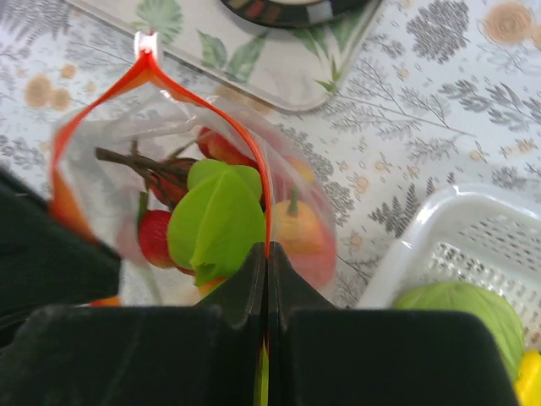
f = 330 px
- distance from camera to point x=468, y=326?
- It's about 3.2 centimeters away.
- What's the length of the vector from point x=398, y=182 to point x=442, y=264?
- Best guess: 9.0 centimeters.
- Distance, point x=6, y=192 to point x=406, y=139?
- Close to 32.6 centimeters.
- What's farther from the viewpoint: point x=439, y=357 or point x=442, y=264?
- Point x=442, y=264 is further away.
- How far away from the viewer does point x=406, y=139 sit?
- I'd say 33.3 centimeters.
